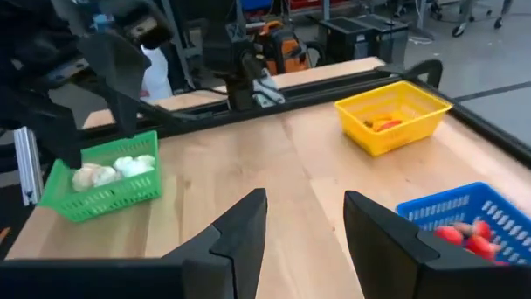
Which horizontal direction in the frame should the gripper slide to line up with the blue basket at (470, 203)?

right

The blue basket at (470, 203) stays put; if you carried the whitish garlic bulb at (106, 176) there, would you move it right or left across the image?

right

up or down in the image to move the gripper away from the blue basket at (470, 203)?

up

